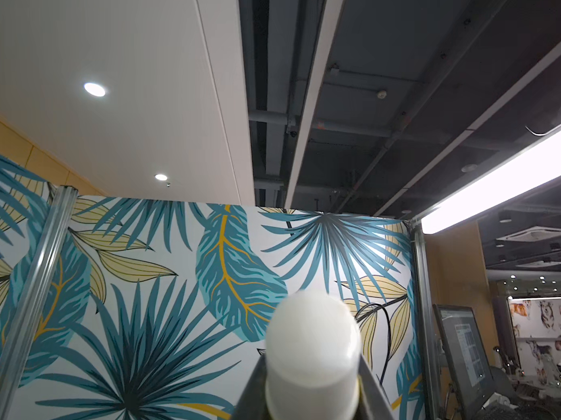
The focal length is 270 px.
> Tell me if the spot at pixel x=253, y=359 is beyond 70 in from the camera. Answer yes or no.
no
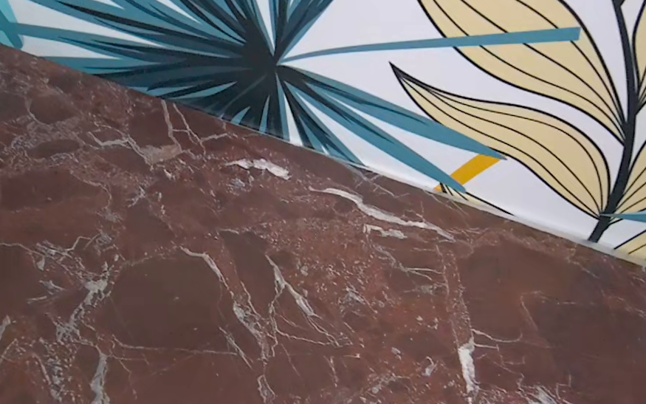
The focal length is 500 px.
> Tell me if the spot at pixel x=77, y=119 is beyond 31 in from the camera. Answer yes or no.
no
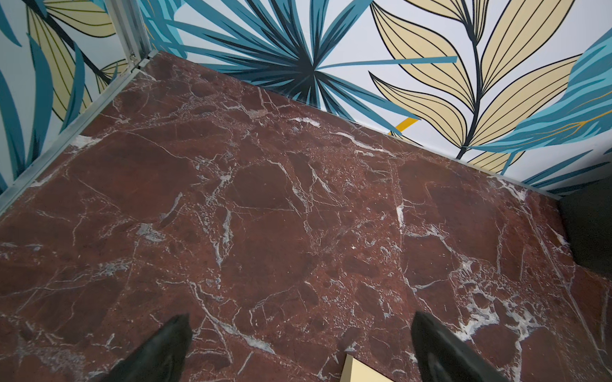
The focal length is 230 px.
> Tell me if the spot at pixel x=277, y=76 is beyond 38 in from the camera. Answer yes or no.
no
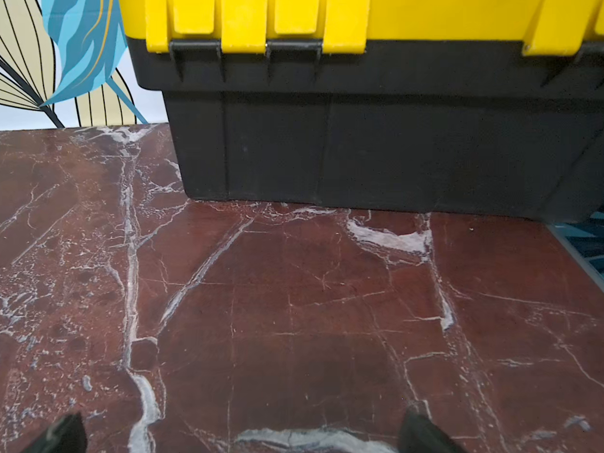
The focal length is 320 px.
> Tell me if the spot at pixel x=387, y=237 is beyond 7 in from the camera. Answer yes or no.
yes
